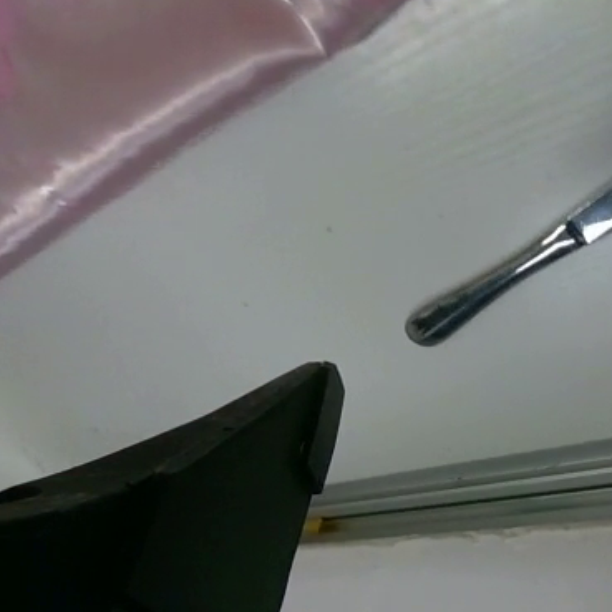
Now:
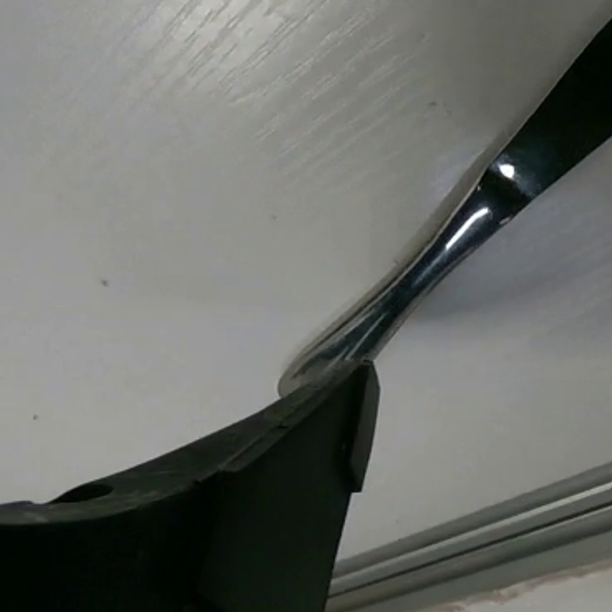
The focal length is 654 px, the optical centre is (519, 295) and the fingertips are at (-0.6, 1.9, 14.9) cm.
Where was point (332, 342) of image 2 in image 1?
[452, 300]
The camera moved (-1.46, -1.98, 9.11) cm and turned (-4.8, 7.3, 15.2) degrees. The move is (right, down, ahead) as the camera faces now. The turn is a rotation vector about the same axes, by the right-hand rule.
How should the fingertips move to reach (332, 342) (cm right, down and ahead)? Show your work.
In image 1: (452, 300)
Lens distortion: small
With the camera's turn undone = (452, 300) rotated by (4.8, -7.3, -15.2) degrees = (363, 274)
Parallax in y = 274 - 342 = -68 px
Pixels from centre = 274 - 295 = -21 px
Depth = (focal length · move down - pixels from centre · move ahead) / parallax = (654 · (-1.98) - (-21) · 9.11) / (-68) = (-1294.92 - (-191.31)) / (-68) = -1103.61 / (-68) = 16.2 cm
Right of the camera = (x - centre x) · depth / focal length = (332 - 519) · 16.2 / 654 = -4.6 cm
Down from the camera = (y - centre y) · depth / focal length = (342 - 295) · 16.2 / 654 = 1.2 cm
From the fingertips = (right, down, depth) - fingertips = (-4.6, 1.2, 16.2) - (-0.6, 1.9, 14.9) = (-4.0, -0.7, 1.3) cm
Between the fingers? maybe
